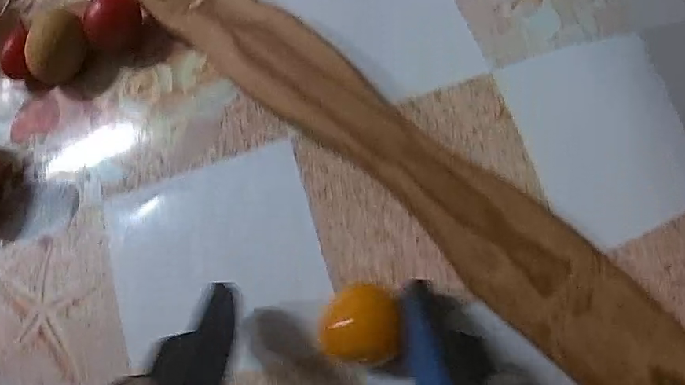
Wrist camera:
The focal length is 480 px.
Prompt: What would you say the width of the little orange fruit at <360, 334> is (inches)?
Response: 0.8 inches.

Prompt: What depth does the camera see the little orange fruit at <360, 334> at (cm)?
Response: 10.6 centimetres.

